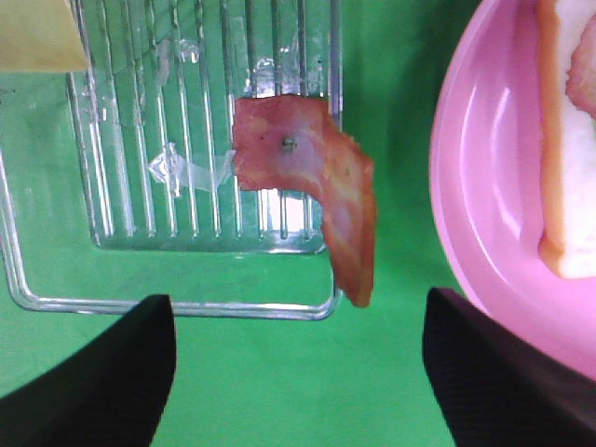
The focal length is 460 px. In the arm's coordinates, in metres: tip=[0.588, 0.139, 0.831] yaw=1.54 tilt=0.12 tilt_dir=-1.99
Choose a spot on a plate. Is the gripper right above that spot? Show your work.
Plate: pixel (485, 148)
Where the gripper would land: (316, 206)
Offset right in the picture ≈ 0.069 m
Offset up in the picture ≈ 0.032 m
Picture right, in the arm's axes = (cos(yaw), sin(yaw)) = (cos(1.54), sin(1.54)) = (0.031, 1.000)
Picture up, in the arm's axes = (-sin(yaw), cos(yaw)) = (-1.000, 0.031)
Move = offset right · picture right + offset up · picture up = 0.069 · (0.031, 1.000) + 0.032 · (-1.000, 0.031) = (-0.030, 0.070) m
New position = tip + move = (0.588, 0.139) + (-0.030, 0.070) = (0.558, 0.209) m
Length of the move = √((-0.030)² + 0.070²) = 0.076 m
Lined up (within 0.02 m)? 0.076 ≥ 0.02, so no
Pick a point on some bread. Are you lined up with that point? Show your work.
Bread: pixel (568, 174)
Where the gripper would land: (316, 206)
Offset right in the picture ≈ 0.095 m
Offset up in the picture ≈ 0.026 m
Picture right, in the arm's axes = (cos(yaw), sin(yaw)) = (cos(1.54), sin(1.54)) = (0.031, 1.000)
Picture up, in the arm's axes = (-sin(yaw), cos(yaw)) = (-1.000, 0.031)
Move = offset right · picture right + offset up · picture up = 0.095 · (0.031, 1.000) + 0.026 · (-1.000, 0.031) = (-0.023, 0.096) m
New position = tip + move = (0.588, 0.139) + (-0.023, 0.096) = (0.565, 0.235) m
Length of the move = √((-0.023)² + 0.096²) = 0.099 m
Lined up (within 0.02 m)? 0.099 ≥ 0.02, so no
